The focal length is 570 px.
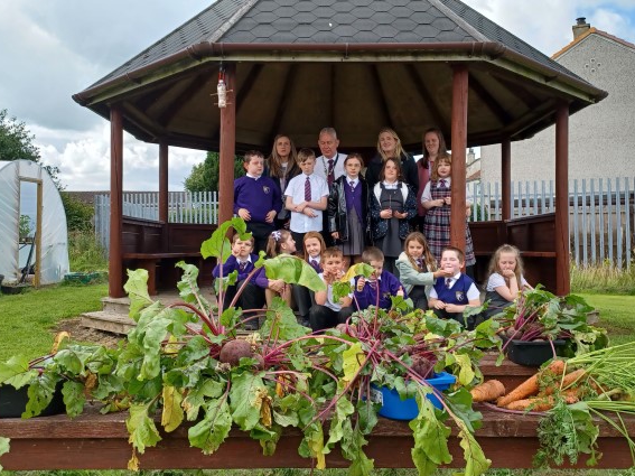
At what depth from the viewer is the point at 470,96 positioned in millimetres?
8481

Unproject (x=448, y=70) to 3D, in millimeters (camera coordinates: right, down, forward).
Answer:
(1856, -2377, 7973)

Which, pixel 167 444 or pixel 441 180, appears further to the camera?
pixel 441 180

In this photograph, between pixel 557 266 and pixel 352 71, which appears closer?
pixel 557 266

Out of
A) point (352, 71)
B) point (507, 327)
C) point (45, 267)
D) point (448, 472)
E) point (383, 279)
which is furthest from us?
point (45, 267)

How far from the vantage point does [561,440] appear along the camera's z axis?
6.92ft

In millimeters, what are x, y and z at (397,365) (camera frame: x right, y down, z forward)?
(293, 470, 2081)

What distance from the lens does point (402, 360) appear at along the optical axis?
6.86 feet

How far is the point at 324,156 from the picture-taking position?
6.84m

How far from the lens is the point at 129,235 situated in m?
7.60

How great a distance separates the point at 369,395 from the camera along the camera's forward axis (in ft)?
6.65

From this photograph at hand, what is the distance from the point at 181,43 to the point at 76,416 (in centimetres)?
508

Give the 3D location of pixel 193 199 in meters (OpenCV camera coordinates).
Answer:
(-4.07, -1.25, 18.79)

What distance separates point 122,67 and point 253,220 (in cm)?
253

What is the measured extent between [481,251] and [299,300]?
484 cm

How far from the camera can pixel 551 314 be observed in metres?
2.67

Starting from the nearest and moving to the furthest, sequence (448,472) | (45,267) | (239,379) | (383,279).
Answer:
1. (239,379)
2. (448,472)
3. (383,279)
4. (45,267)

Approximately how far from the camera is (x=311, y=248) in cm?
522

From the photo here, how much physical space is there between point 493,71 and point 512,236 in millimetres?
3699

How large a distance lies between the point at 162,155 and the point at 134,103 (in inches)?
62.0

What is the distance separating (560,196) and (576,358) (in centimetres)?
474

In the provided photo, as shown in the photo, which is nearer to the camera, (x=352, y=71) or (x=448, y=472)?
(x=448, y=472)

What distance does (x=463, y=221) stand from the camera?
5.49m
